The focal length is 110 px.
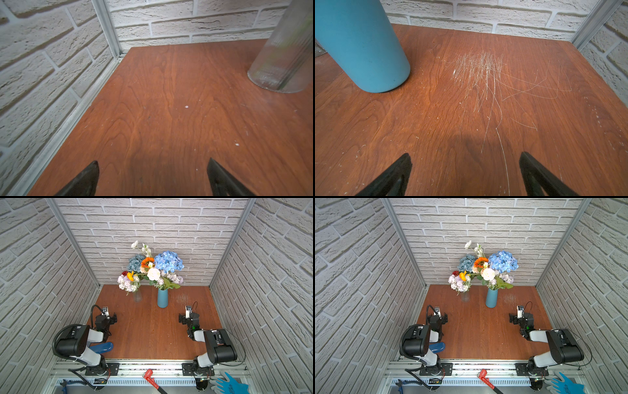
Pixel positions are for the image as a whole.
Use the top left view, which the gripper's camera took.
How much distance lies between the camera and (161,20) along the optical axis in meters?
0.373

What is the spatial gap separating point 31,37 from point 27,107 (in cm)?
11.6

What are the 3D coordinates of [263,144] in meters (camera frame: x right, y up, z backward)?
(0.151, -0.055, -0.150)

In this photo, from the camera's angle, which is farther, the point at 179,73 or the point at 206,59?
the point at 206,59

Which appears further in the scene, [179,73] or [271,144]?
[179,73]

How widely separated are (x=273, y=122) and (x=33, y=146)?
418mm

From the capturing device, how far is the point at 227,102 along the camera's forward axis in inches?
8.02

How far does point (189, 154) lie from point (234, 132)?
7.7 cm

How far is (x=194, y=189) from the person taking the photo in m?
0.130

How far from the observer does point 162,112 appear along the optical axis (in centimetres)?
21.0

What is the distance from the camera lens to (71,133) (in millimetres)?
216

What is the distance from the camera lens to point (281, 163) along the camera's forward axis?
0.439 ft

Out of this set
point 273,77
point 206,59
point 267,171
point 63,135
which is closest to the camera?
point 267,171

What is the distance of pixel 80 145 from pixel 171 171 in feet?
0.532

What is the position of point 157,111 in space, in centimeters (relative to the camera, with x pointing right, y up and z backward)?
(0.7, -1.8, -21.5)

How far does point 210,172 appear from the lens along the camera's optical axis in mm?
88

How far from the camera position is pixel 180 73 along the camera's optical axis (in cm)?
28.2
